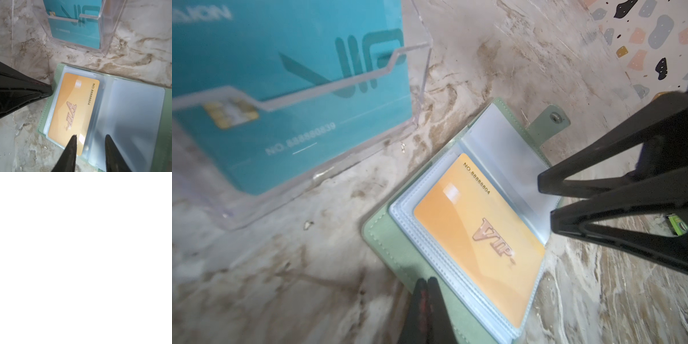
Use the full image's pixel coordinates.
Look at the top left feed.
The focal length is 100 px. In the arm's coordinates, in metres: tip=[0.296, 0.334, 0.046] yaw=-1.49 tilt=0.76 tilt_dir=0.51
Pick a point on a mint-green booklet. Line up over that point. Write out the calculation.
Mint-green booklet: at (171, 119)
Where the gripper would land: (96, 135)
Error right in the picture ≈ 0.077 m
Error up in the picture ≈ 0.018 m
Picture right, in the arm's axes = (cos(yaw), sin(yaw)) = (cos(-1.49), sin(-1.49)) = (0.081, -0.997)
Picture up, in the arm's axes = (-sin(yaw), cos(yaw)) = (0.997, 0.081)
Move = error right × picture right + error up × picture up = 0.077 × (0.081, -0.997) + 0.018 × (0.997, 0.081) = (0.024, -0.075) m
Target = tip + move = (0.296, 0.334) + (0.024, -0.075) = (0.320, 0.259) m
Distance to move = √(0.024² + (-0.075)²) = 0.079 m
Lined up before the move (within 0.02 m)? 0.079 ≥ 0.02, so no
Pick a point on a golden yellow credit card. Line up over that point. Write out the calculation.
Golden yellow credit card: at (73, 107)
Where the gripper would land: (96, 135)
Error right in the picture ≈ -0.029 m
Error up in the picture ≈ 0.029 m
Picture right, in the arm's axes = (cos(yaw), sin(yaw)) = (cos(-1.49), sin(-1.49)) = (0.081, -0.997)
Picture up, in the arm's axes = (-sin(yaw), cos(yaw)) = (0.997, 0.081)
Move = error right × picture right + error up × picture up = -0.029 × (0.081, -0.997) + 0.029 × (0.997, 0.081) = (0.027, 0.031) m
Target = tip + move = (0.296, 0.334) + (0.027, 0.031) = (0.323, 0.365) m
Distance to move = √(0.027² + 0.031²) = 0.041 m
Lined up before the move (within 0.02 m)? 0.041 ≥ 0.02, so no
